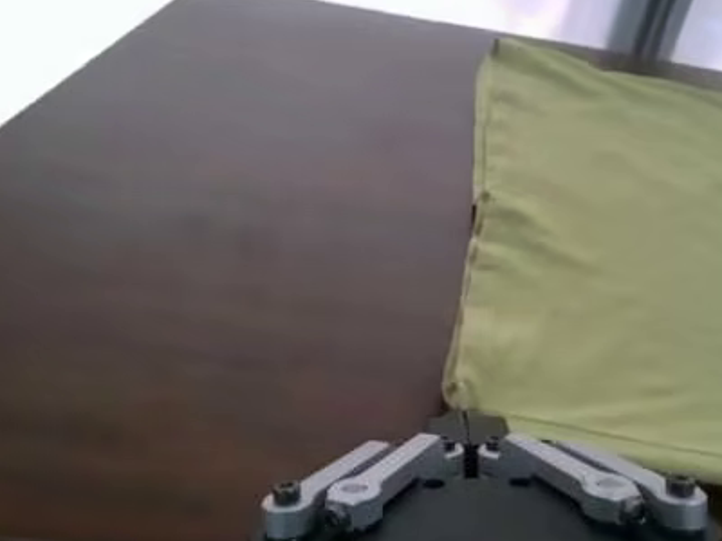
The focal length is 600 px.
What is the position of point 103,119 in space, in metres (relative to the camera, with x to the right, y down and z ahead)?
(-0.166, -0.098, 0.414)

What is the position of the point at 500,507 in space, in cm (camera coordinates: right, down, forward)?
(3.6, 6.2, 15.0)

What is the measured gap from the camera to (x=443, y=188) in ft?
1.246

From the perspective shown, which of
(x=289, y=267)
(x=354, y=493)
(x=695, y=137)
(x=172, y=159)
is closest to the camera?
(x=354, y=493)

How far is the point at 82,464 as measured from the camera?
0.225m

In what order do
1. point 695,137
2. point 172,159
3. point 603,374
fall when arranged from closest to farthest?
point 603,374 < point 172,159 < point 695,137

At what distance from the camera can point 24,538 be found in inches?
8.06

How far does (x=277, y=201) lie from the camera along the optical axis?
1.169ft

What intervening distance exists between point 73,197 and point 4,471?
16.8 centimetres

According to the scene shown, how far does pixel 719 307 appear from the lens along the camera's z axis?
1.010 feet

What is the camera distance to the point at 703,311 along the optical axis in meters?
0.305

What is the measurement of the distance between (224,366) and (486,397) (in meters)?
0.113

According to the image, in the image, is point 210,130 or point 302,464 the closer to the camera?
point 302,464

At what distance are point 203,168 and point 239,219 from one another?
0.186ft

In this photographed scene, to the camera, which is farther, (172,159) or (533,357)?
(172,159)

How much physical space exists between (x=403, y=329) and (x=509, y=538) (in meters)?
0.152

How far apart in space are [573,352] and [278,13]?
47.2 centimetres

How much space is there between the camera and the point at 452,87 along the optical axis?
0.502 metres

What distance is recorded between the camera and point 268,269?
0.310m

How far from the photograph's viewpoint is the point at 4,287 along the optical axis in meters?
0.291

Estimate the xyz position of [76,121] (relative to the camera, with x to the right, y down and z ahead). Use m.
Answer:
(-0.180, -0.095, 0.409)

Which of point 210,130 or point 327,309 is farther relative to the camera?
point 210,130

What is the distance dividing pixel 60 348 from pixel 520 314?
0.208 metres
